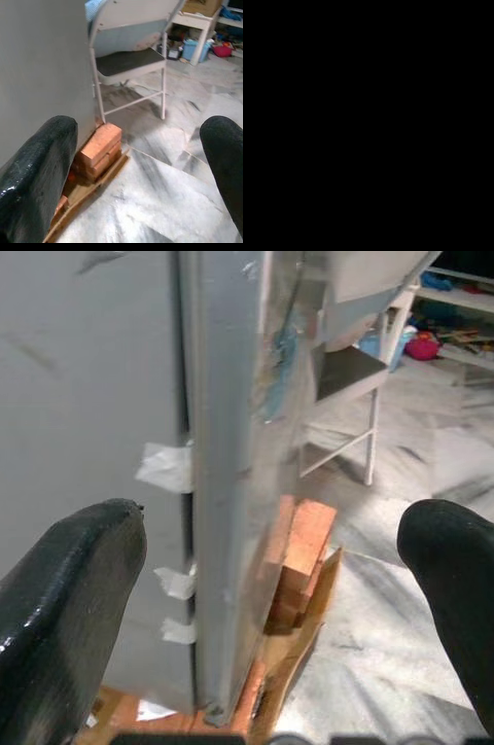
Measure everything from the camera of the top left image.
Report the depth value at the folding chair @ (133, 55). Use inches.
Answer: 39.1 inches.
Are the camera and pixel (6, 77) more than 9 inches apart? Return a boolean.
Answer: True
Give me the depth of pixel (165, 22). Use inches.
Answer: 36.6 inches.
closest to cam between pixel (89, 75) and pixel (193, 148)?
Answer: Pixel (89, 75).
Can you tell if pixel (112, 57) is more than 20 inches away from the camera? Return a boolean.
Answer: True
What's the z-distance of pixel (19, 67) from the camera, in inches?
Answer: 17.4 inches.
